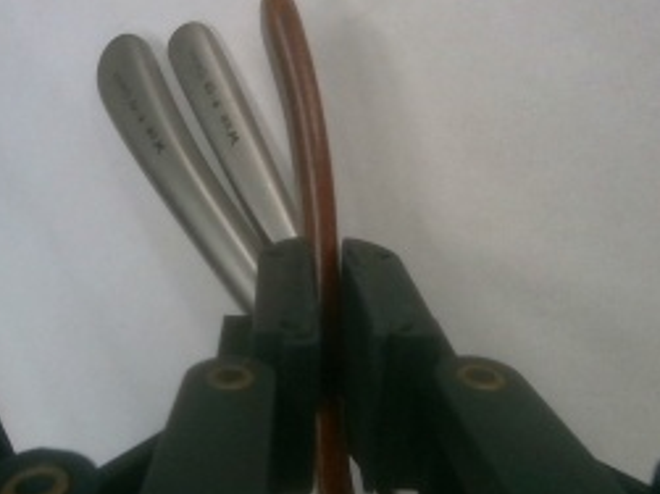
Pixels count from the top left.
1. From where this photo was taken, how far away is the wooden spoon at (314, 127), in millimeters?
Roughly 103 mm from the viewpoint.
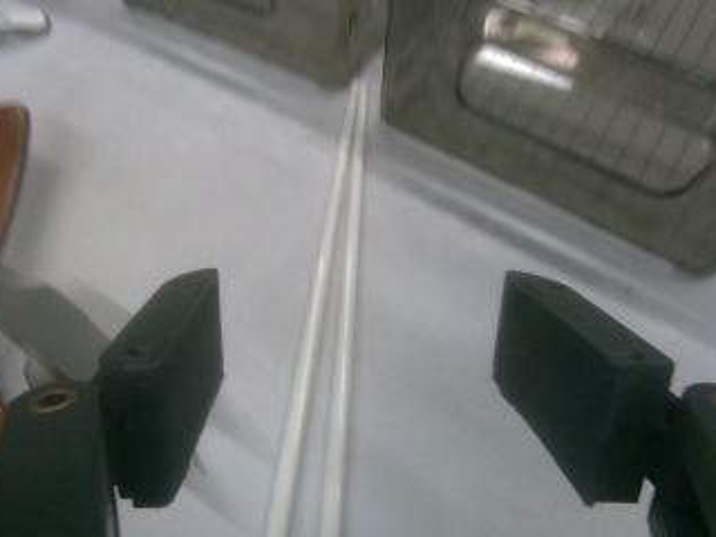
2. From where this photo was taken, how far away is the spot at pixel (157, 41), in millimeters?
Roughly 252 mm from the viewpoint.
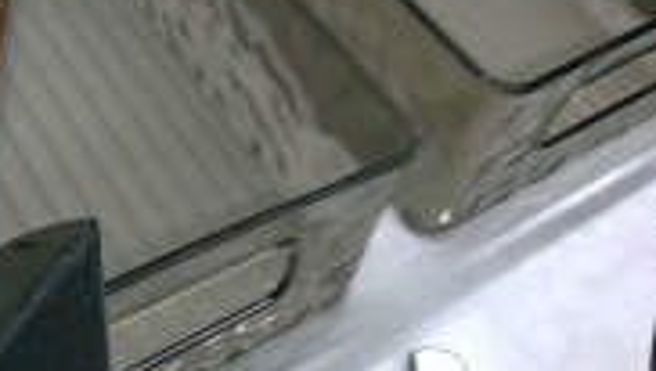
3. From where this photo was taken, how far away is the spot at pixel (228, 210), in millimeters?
Roughly 259 mm from the viewpoint.
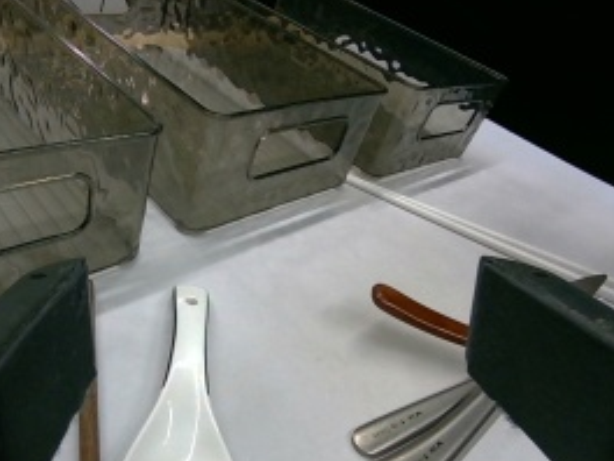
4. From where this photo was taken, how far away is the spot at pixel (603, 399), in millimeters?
Roughly 73 mm from the viewpoint.
